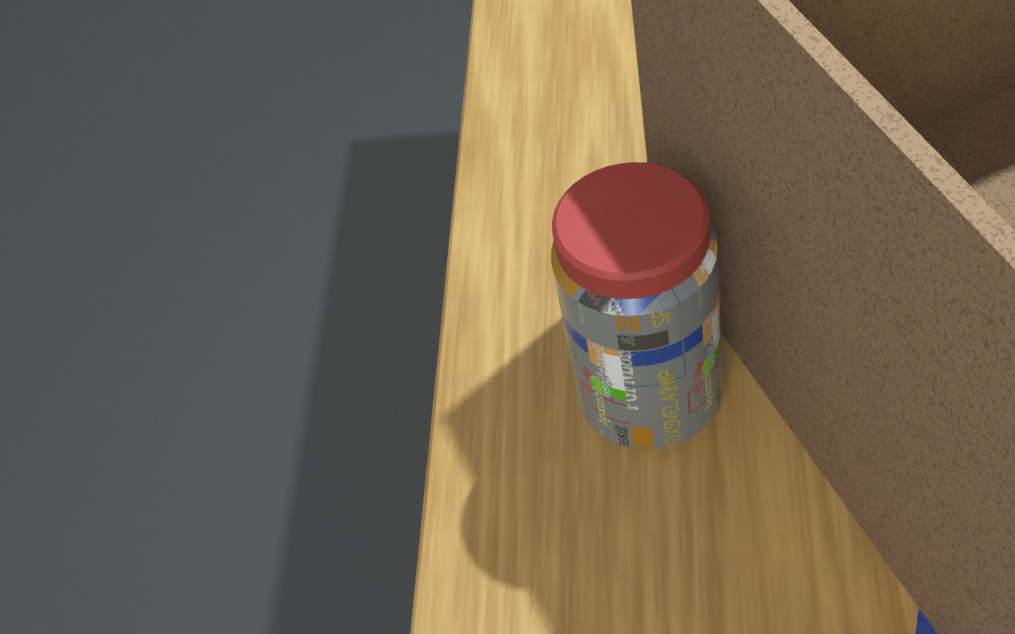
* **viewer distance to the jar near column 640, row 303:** 49.8 centimeters
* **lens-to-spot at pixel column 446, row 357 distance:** 63.0 centimeters
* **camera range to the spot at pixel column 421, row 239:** 171.8 centimeters
